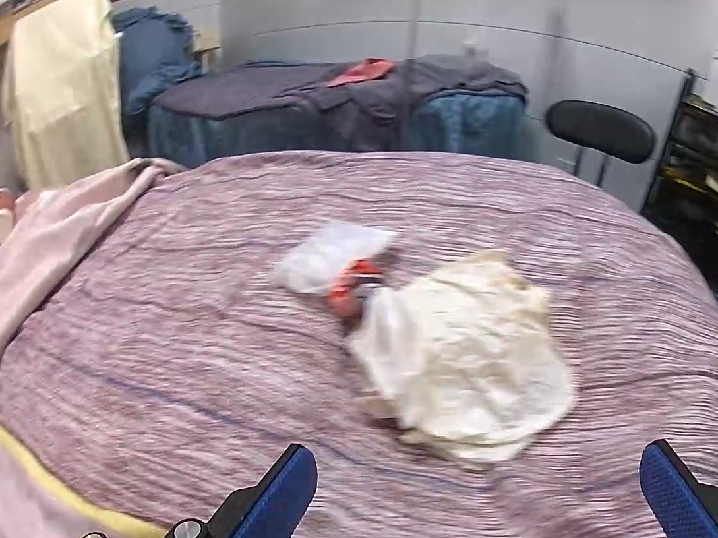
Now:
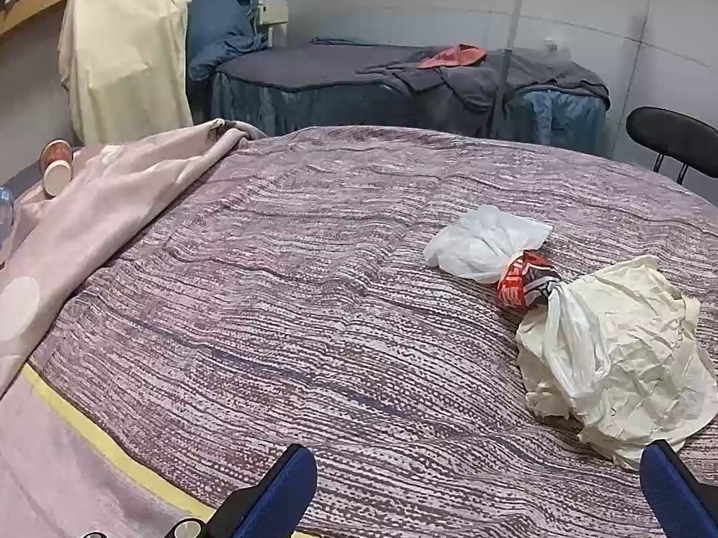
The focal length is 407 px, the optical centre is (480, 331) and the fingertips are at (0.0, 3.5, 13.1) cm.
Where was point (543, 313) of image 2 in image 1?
[365, 320]
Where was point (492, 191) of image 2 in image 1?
[357, 204]
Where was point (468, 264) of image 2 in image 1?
[308, 279]
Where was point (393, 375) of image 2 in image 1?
[231, 388]
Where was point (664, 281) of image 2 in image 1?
[509, 273]
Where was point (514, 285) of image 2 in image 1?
[343, 295]
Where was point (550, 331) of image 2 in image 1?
[369, 336]
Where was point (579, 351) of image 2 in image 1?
[392, 354]
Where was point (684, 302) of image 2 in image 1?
[530, 292]
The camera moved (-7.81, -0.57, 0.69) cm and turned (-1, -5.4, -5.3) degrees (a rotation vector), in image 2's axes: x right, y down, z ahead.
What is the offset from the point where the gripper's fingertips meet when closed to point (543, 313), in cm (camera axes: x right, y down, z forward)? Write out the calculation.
In image 1: (365, 320)
Lens distortion: small
Without the rotation = (365, 320) rotated by (1, 5.4, 5.3) degrees = (407, 305)
Disparity in x = 407 - 543 = -136 px
Pixels from centre = 407 - 480 = -73 px
Depth = (focal length · move right - pixels from centre · move ahead) / disparity = (407 · (-7.81) - (-73) · 0.69) / (-136) = (-3178.67 - (-50.37)) / (-136) = -3128.3 / (-136) = 23.0 cm
Right of the camera = (x - centre x) · depth / focal length = (543 - 480) · 23.0 / 407 = 3.6 cm
Down from the camera = (y - centre y) · depth / focal length = (313 - 331) · 23.0 / 407 = -1.0 cm
From the fingertips = (right, down, depth) - fingertips = (3.6, -1.0, 23.0) - (0.0, 3.5, 13.1) = (3.6, -4.5, 9.9) cm
Between the fingers? no
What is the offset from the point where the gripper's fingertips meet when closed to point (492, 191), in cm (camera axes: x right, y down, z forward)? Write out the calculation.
In image 1: (357, 204)
Lens distortion: too large to triangulate
Estimated depth ≈ 34.4 cm
Right of the camera ≈ 1.1 cm
Down from the camera ≈ -12.4 cm
From the fingertips = (right, down, depth) - fingertips = (1.1, -12.4, 34.4) - (0.0, 3.5, 13.1) = (1.1, -15.9, 21.3) cm
Between the fingers? no
